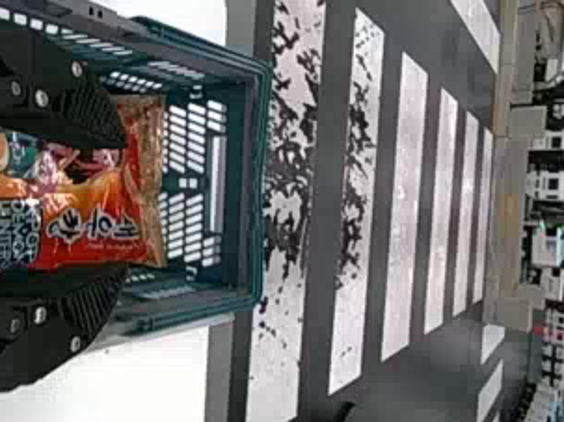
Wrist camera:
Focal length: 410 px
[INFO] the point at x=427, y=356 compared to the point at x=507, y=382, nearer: point at x=427, y=356
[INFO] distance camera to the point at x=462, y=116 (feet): 14.0
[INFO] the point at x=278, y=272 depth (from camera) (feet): 6.2
